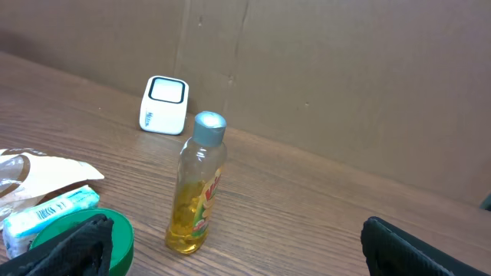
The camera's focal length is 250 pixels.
what move in the camera's directions, left/right, up/down and forward/back, gets the yellow oil bottle at 198,188 to where the white barcode scanner at 163,105 is? Answer in centimeters.
left by 11.7 cm, up by 11.5 cm, forward by 26.0 cm

Moving the yellow oil bottle horizontally to reach the green-lidded jar: right or left?
left

Compared to the green-lidded jar, is the yellow oil bottle down or up on screen?
up

Is the yellow oil bottle too wide to fit in a gripper that opens to 8 cm?
no

Seen from the camera, does the green-lidded jar appear closer or farther than the white barcode scanner?
closer

